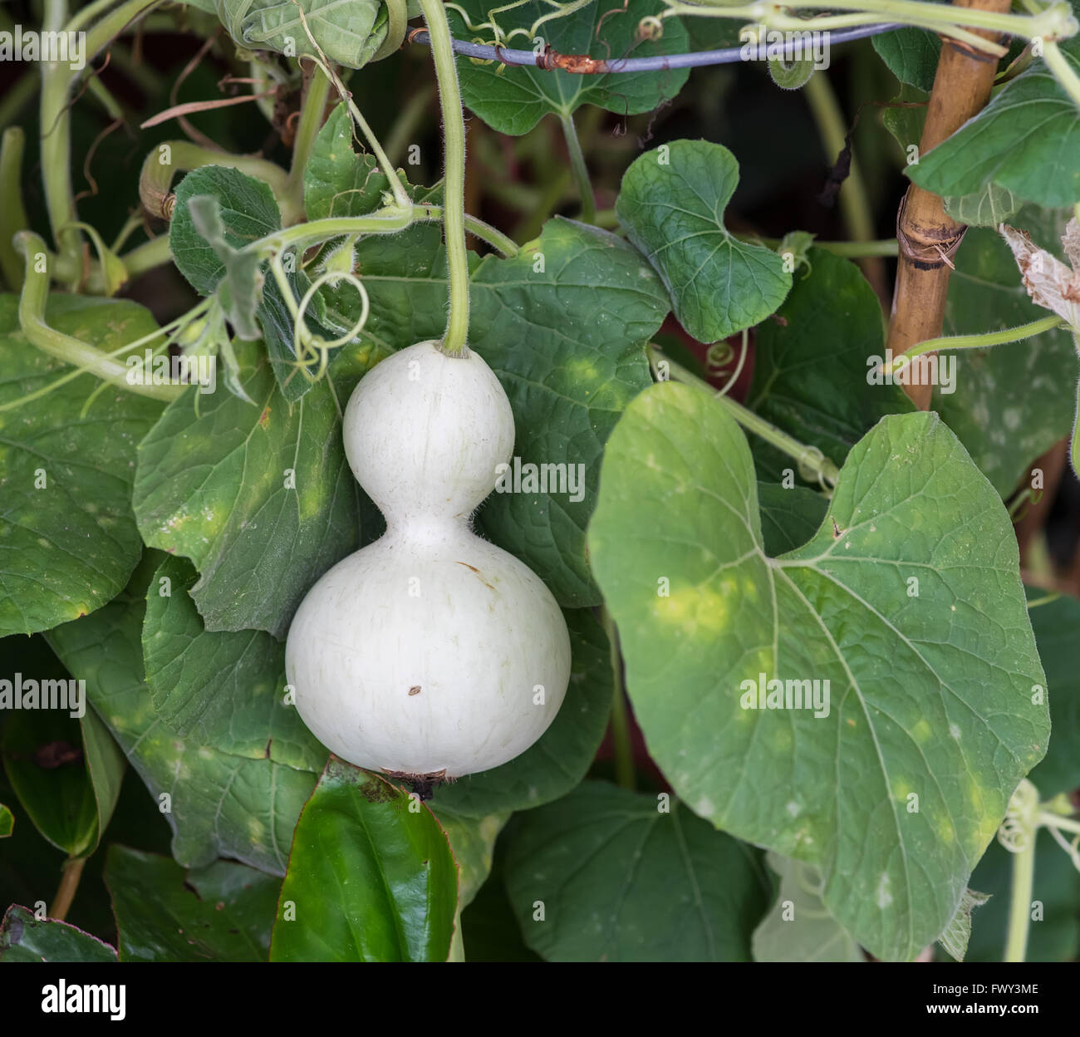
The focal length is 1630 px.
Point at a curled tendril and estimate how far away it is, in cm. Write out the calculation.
Position in the image: (316, 342)
Edges: (301, 375), (349, 273)
Size in the image = sqrt((349 - 301)^2 + (375 - 273)^2) = 113 px
Physical size: about 3.5 cm
Distance from the camera = focal length * physical size / size in the image = 1630 * 3.5 / 113 = 50.5 cm
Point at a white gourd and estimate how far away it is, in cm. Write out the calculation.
Position in the image: (428, 587)
Edges: (428, 341), (428, 776)
Size in the image = 776 - 341 = 435 px
Physical size: about 14.1 cm
Distance from the camera = focal length * physical size / size in the image = 1630 * 14.1 / 435 = 52.8 cm
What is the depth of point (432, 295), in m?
0.575
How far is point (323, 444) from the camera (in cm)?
56.2
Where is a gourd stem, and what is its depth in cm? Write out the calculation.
Position in the image: (758, 424)
Edges: (648, 348), (836, 478)
Size in the image = sqrt((836 - 648)^2 + (478 - 348)^2) = 229 px
Physical size: about 8.6 cm
Distance from the camera = focal length * physical size / size in the image = 1630 * 8.6 / 229 = 61.2 cm
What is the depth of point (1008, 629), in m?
0.552
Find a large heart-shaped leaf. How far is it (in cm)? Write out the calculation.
Position in the image: (841, 630)
Edges: (655, 388), (965, 885)
Size in the image = sqrt((965 - 655)^2 + (885 - 388)^2) = 586 px
Physical size: about 18.7 cm
Distance from the camera = focal length * physical size / size in the image = 1630 * 18.7 / 586 = 52.0 cm
